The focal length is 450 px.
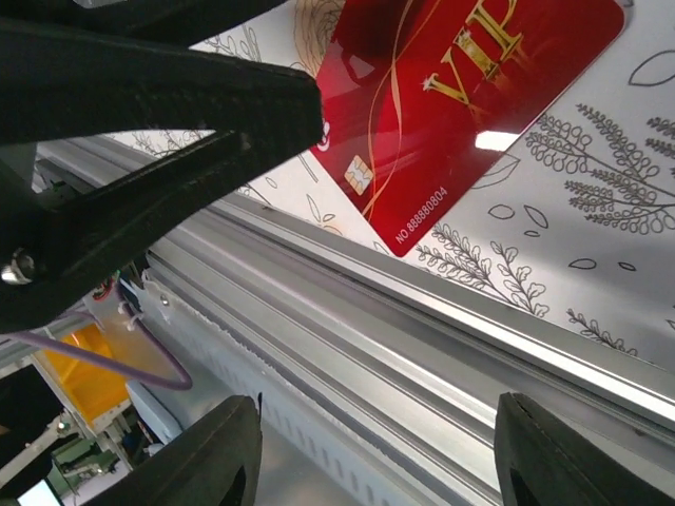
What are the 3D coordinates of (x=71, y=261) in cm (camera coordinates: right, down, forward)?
(-5.3, 0.2, 9.4)

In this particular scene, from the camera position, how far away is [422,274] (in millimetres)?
134

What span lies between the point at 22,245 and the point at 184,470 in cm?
5.8

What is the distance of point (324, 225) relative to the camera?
0.529 feet

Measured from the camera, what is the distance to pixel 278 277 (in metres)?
0.205

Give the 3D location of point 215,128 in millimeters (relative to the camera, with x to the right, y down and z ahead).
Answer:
(-21, -22, 80)

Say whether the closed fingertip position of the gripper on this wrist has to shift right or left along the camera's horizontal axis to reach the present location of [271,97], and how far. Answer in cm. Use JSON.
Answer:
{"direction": "left", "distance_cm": 2.1}

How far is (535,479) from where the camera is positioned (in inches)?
2.87

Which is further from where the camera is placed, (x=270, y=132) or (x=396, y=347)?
(x=396, y=347)

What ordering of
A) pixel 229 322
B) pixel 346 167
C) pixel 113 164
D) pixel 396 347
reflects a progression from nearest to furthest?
1. pixel 346 167
2. pixel 396 347
3. pixel 229 322
4. pixel 113 164

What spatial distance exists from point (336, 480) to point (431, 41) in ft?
0.788

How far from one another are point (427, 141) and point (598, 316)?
0.057m

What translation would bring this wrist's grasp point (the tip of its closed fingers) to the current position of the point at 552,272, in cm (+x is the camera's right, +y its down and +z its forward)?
(4.0, -3.0, 0.6)

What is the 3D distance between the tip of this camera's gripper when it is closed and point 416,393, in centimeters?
7.4

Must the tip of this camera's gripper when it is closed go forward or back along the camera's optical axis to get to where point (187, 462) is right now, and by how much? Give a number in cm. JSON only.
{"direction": "back", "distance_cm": 2.8}

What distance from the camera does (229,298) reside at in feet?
0.839

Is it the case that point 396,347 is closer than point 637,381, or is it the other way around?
point 637,381

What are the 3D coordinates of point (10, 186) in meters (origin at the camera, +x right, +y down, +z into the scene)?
(-0.062, -0.013, 0.090)

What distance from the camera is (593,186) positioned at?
85mm

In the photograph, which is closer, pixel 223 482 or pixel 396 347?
pixel 223 482

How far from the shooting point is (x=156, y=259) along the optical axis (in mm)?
330

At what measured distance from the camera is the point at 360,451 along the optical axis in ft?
0.702

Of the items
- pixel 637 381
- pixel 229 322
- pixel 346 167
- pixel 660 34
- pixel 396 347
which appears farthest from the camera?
pixel 229 322

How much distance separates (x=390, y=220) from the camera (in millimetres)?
133

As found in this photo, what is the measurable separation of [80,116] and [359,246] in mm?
95

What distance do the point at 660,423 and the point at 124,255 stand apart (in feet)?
0.404
